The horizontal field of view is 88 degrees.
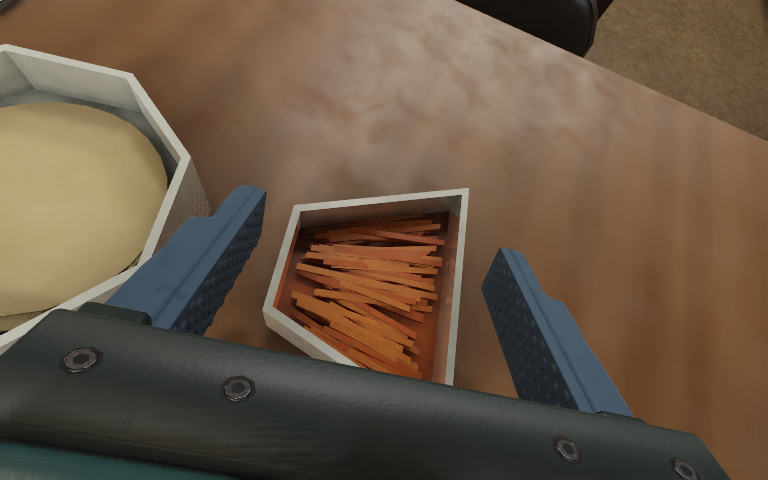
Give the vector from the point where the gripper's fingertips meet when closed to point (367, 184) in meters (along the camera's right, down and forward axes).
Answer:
(-0.007, -0.030, 0.059)

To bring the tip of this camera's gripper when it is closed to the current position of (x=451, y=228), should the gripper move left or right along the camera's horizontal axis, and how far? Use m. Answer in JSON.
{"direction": "right", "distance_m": 0.032}

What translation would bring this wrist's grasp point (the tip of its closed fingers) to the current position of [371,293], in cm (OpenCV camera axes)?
(-0.4, 2.1, 1.3)

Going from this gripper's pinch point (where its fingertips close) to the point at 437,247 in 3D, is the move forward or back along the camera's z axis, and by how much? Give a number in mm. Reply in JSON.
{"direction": "forward", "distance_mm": 32}

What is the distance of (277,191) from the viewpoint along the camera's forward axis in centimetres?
20.0

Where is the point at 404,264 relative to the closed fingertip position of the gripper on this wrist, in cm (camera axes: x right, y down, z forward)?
(1.0, 1.0, 2.2)

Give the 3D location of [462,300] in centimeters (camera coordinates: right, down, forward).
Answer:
(3.8, 3.0, 19.7)

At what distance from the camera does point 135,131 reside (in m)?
0.162

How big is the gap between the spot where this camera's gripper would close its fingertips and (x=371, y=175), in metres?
0.072

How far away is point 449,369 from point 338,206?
77 millimetres

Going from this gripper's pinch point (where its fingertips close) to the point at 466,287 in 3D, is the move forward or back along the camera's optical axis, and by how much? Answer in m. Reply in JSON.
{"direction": "forward", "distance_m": 0.047}

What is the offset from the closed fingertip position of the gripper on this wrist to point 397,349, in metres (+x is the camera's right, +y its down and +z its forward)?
(0.007, 0.042, 0.005)

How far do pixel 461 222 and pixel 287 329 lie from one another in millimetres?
84

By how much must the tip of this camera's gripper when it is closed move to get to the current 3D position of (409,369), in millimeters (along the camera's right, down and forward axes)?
(11, 50, 4)

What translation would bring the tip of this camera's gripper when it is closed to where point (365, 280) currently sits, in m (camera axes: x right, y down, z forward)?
(-0.006, 0.016, 0.015)

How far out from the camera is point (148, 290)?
85 mm

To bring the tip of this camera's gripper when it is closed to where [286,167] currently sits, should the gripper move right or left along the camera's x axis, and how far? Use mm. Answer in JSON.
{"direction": "left", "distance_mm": 49}

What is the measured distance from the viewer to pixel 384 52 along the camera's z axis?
0.254 m

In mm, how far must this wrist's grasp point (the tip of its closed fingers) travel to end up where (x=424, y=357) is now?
51

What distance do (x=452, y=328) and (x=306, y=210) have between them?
74mm
